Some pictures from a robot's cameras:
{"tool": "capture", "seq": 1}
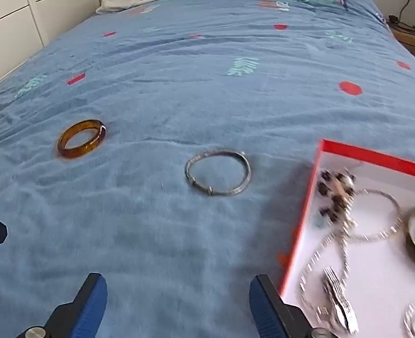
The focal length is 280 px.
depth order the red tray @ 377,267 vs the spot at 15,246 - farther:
The spot at 15,246.
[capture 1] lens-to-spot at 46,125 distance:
424mm.
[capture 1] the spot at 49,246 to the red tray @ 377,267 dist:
326mm.
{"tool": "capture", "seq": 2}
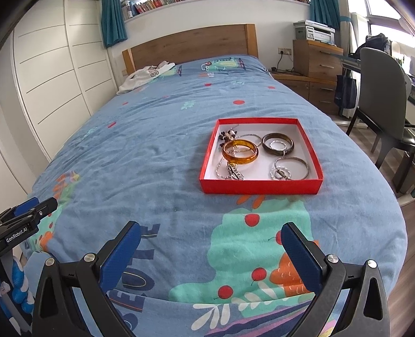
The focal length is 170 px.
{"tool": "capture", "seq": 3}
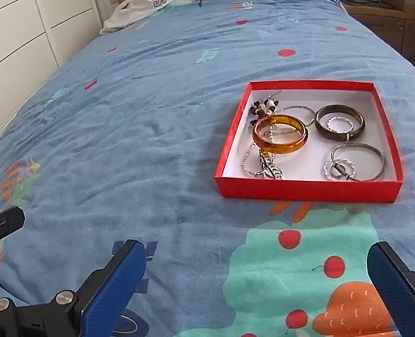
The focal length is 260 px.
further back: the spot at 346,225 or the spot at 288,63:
The spot at 288,63.
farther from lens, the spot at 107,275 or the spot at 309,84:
The spot at 309,84.
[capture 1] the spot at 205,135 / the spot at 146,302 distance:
213mm.
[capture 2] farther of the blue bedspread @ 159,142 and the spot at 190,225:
The blue bedspread @ 159,142.
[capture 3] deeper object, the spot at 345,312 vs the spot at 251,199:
The spot at 251,199.
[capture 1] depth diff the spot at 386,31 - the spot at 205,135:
518mm.
